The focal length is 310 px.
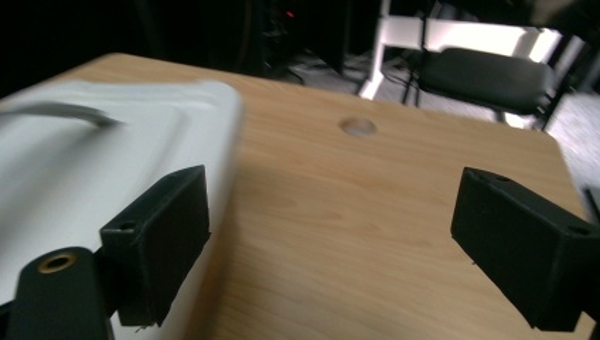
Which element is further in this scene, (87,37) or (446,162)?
(87,37)

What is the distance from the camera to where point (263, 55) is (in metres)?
1.528

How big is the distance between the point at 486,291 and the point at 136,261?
270mm

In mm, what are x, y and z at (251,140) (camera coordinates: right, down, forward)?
(-63, -38, 403)

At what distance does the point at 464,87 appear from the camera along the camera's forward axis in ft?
3.009

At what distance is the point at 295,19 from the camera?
6.135 ft

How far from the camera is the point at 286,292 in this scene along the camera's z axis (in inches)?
9.70

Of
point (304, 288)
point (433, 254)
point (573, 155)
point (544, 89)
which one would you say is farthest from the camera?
point (573, 155)

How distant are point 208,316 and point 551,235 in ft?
0.753

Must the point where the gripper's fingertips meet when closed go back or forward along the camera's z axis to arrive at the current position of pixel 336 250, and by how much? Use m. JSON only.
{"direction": "forward", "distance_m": 0.164}

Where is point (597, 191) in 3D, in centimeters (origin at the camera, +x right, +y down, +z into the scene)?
(108.6, 8.1, 111.4)

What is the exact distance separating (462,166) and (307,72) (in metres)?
1.782

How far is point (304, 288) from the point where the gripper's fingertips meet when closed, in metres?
0.163

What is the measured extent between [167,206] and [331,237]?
0.229m

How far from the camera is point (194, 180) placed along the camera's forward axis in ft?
0.287

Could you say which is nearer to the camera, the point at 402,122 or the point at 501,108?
the point at 402,122

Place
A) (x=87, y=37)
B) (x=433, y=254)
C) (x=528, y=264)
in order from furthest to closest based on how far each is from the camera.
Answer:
(x=87, y=37)
(x=433, y=254)
(x=528, y=264)

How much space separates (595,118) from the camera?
1.509 metres

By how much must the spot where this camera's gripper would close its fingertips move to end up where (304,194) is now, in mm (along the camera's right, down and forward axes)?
(-3, 20, 216)

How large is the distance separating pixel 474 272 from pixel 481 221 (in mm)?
212

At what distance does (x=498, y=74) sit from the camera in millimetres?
969

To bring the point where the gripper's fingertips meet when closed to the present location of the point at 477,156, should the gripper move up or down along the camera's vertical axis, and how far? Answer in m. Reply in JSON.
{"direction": "up", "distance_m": 0.023}

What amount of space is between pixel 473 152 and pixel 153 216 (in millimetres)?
399

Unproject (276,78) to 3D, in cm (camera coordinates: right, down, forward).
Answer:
(-14.3, -56.7, 191.8)

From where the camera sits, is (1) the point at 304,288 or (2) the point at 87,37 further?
(2) the point at 87,37

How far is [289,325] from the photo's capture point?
228 millimetres

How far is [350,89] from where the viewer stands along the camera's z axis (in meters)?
1.840
